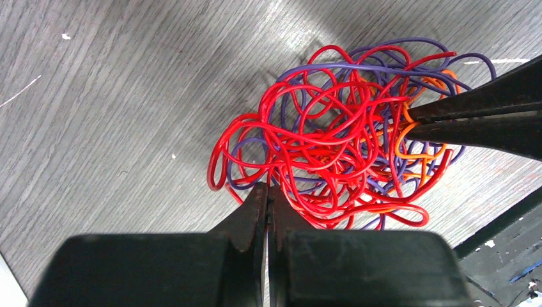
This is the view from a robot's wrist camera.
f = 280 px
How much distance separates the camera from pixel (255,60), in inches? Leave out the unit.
5.4
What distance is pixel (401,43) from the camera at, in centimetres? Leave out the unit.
14.1
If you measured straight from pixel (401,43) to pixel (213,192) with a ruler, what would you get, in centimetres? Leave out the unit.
13.3
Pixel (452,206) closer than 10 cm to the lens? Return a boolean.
false
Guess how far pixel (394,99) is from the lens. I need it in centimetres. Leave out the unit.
12.1
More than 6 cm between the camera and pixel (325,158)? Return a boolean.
true
